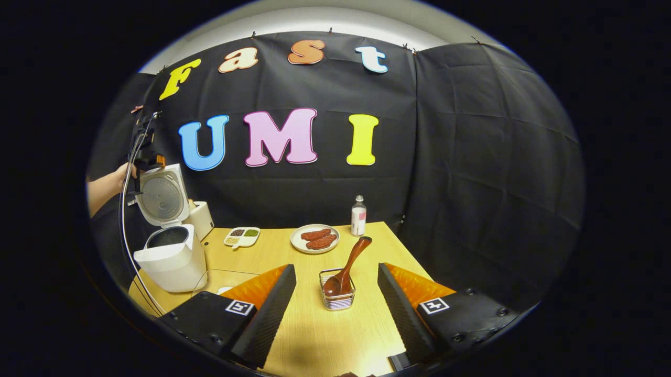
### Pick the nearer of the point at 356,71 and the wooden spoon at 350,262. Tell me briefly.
Should be the wooden spoon at 350,262.

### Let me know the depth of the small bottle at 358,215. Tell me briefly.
660 mm, roughly.

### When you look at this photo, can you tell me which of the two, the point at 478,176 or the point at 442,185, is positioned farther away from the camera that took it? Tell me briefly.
That would be the point at 442,185.

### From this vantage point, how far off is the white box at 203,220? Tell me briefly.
Around 599 mm.

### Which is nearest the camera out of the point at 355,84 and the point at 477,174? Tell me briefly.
Going with the point at 477,174.

